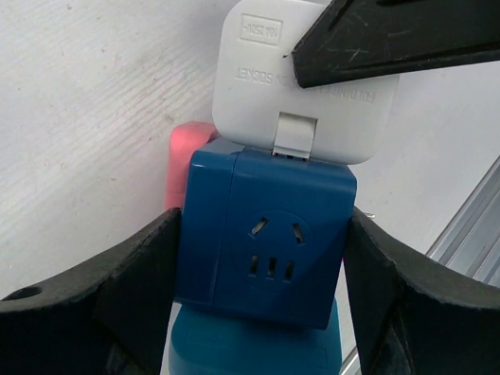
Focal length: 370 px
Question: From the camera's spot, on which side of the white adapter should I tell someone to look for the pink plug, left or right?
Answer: Left.

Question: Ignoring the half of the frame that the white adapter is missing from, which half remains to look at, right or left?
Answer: Right.

